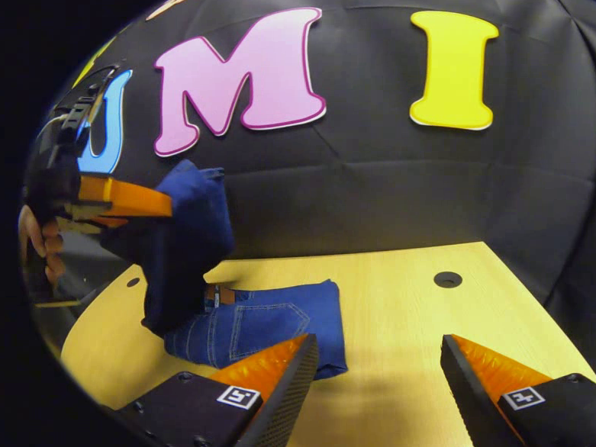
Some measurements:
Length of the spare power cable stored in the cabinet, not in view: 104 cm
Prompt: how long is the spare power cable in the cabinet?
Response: The spare power cable is 104 cm long.

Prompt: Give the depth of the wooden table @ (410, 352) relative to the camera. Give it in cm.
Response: 26.1

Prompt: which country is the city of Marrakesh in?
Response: Marrakesh is in Morocco.

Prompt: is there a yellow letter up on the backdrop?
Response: Yes, there is.

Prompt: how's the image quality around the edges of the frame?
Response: There's wide-angle distortion, with dark vignetting on the left side.

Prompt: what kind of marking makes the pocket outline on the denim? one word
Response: Stitching

